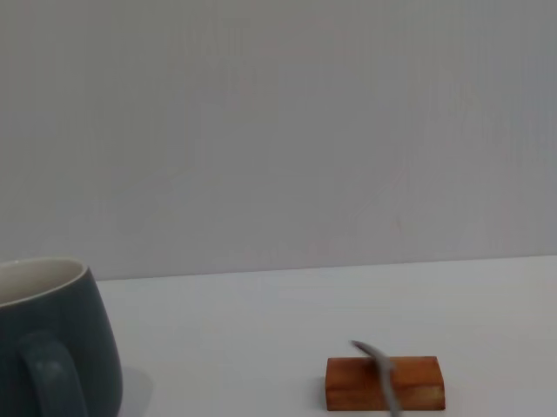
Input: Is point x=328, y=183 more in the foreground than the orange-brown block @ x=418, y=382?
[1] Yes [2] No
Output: [2] No
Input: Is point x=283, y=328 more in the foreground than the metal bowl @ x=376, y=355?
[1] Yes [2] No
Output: [2] No
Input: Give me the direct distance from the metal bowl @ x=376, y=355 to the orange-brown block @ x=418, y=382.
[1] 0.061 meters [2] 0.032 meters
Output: [2] 0.032 meters
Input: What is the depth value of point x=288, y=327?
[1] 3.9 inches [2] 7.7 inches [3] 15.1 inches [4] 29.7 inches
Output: [3] 15.1 inches
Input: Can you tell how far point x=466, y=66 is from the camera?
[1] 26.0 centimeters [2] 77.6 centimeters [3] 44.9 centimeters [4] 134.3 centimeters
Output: [3] 44.9 centimeters
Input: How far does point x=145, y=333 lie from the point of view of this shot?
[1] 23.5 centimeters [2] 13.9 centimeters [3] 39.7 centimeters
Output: [3] 39.7 centimeters
